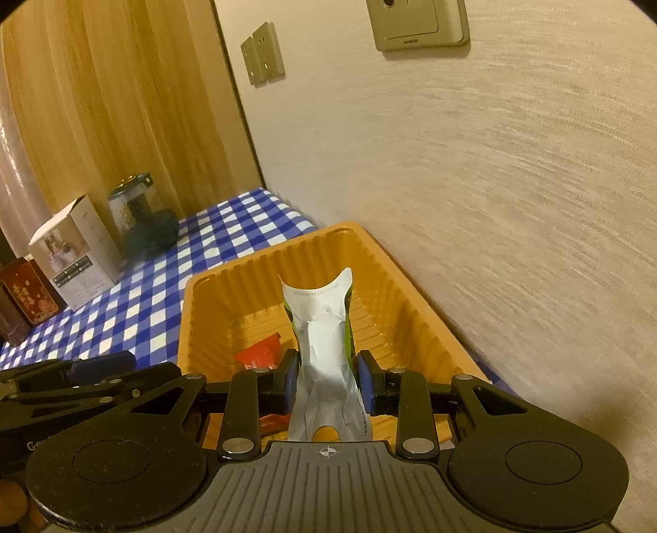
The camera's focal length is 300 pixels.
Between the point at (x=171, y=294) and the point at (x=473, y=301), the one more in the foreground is the point at (x=473, y=301).
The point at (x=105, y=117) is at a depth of 45.3 centimetres.
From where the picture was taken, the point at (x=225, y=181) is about 67.1 centimetres away.
